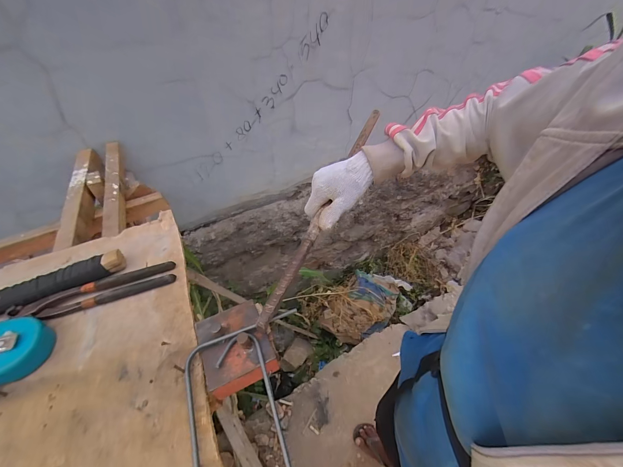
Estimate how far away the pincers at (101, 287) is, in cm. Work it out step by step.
Endpoints: (9, 317), (175, 267)
Actual size: about 27.2 cm
Size in pixels = sqrt((175 - 9)^2 + (317 - 267)^2) = 173 px
Focal length: about 270 px
Distance from the camera = focal length * actual size / size in pixels = 270 * 27.2 / 173 = 42.5 cm
